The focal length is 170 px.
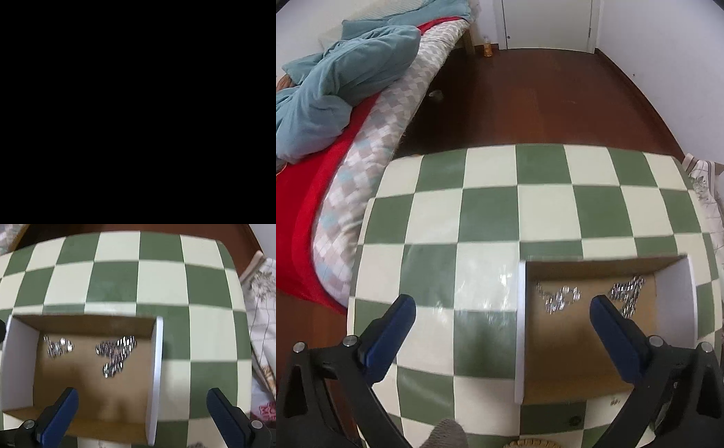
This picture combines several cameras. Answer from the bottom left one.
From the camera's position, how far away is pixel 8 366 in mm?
155

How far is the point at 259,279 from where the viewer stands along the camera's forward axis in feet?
1.496

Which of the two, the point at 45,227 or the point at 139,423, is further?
the point at 45,227

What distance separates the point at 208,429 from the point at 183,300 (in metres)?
0.190

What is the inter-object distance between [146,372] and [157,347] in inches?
2.89

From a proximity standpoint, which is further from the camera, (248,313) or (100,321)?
(248,313)

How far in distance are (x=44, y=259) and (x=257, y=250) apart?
115.1 centimetres

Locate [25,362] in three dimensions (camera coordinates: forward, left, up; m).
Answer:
(0.190, 0.156, -0.034)

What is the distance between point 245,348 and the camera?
0.217m

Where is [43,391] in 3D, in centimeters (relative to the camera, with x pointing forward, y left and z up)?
(20.5, 13.9, -7.9)

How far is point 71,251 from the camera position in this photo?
0.266 m

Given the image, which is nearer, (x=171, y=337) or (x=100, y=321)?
(x=100, y=321)

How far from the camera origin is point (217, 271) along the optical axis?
0.820 ft

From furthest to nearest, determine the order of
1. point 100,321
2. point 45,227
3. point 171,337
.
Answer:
1. point 45,227
2. point 171,337
3. point 100,321

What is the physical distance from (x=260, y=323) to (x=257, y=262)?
0.230 metres

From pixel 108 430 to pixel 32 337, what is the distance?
16.5 centimetres

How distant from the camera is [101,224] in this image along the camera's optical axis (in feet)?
2.862

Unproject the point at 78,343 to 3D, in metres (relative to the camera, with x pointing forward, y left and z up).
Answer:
(0.221, 0.083, -0.010)

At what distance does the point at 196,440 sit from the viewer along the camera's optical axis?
0.611ft

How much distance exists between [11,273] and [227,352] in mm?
437

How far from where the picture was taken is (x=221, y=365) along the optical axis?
21.2 cm

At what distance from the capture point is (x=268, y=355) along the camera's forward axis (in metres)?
0.435

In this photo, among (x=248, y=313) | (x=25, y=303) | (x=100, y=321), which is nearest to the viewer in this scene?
(x=100, y=321)
